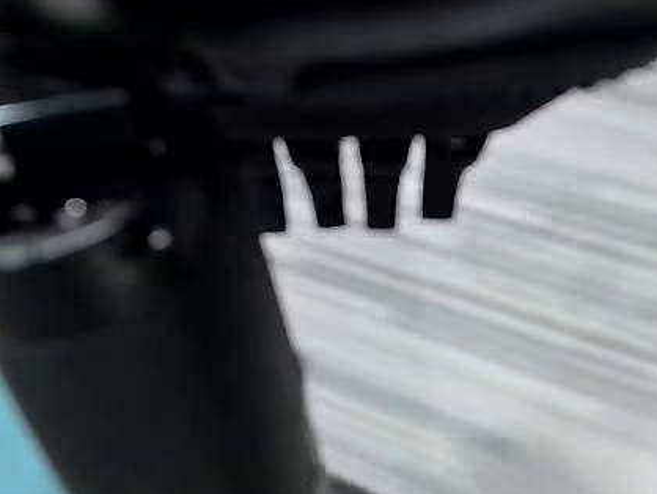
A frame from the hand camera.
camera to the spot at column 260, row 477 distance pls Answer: Looks like 7.5 centimeters.
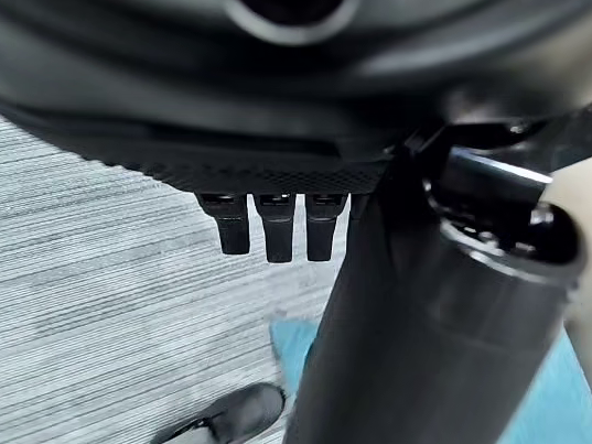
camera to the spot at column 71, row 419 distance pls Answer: Looks like 50.2 centimeters.
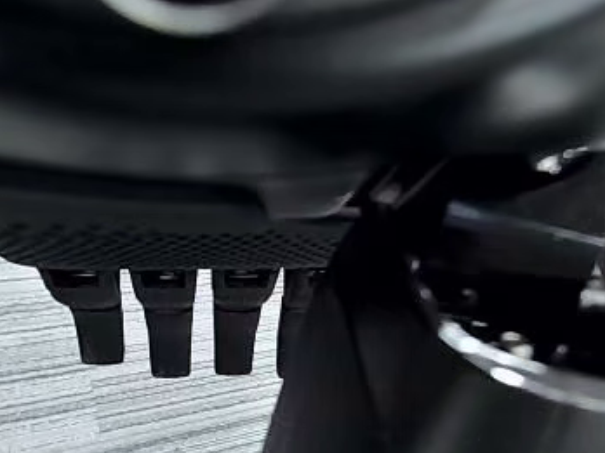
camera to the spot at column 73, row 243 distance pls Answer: Looks like 7.2 centimeters.
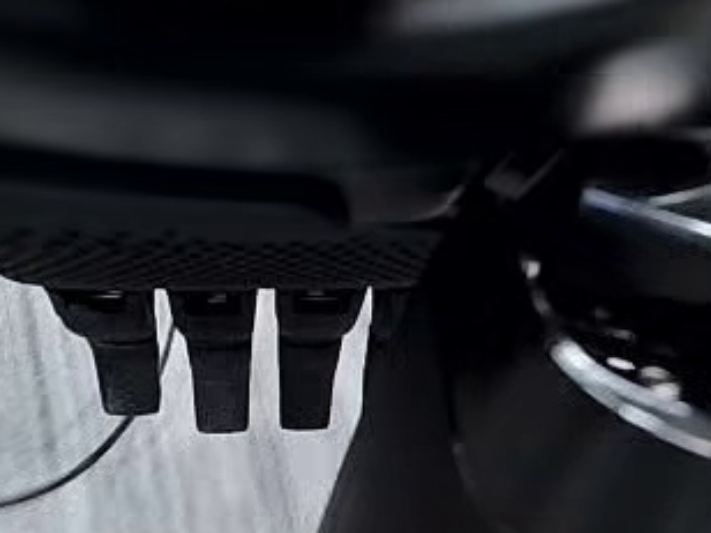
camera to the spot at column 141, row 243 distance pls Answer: Looks like 7.5 centimeters.
